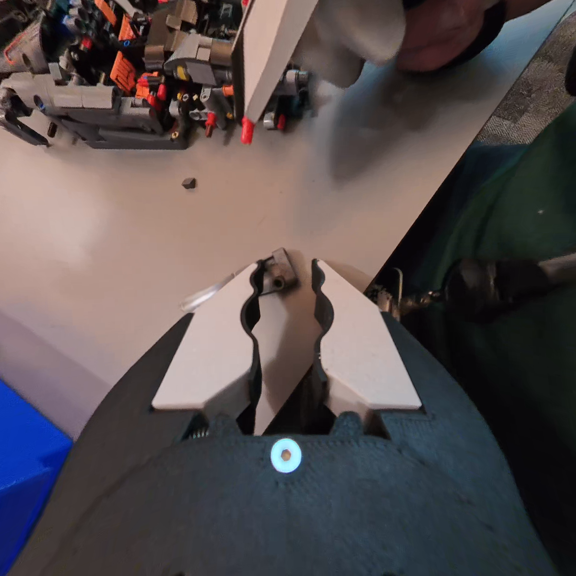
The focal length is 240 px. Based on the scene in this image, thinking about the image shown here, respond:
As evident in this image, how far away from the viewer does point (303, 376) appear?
0.481 feet

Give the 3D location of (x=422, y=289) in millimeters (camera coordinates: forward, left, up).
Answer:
(155, -86, -1)

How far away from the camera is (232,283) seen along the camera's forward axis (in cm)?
11.1

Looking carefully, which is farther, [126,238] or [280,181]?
[126,238]

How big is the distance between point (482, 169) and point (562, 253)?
0.537 feet

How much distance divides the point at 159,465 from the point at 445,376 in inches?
2.93

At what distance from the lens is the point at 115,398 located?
0.064m

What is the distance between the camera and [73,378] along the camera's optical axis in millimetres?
183

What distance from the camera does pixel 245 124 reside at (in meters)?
0.101

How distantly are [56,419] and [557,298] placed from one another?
29.8 centimetres

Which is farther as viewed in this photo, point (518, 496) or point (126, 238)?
point (126, 238)

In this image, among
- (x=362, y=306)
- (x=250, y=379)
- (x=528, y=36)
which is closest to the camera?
(x=250, y=379)

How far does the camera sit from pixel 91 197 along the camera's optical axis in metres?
0.211

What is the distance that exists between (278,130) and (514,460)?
0.228 m

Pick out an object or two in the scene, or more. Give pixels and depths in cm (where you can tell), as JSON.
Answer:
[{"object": "smooth grey table", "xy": [93, 234], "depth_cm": 20.3}, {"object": "lego model", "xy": [124, 84]}]

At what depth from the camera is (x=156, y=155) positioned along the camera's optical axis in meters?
0.202

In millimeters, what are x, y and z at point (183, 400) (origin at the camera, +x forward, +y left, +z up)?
(63, 27, -30)

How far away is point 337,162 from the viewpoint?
16.5cm
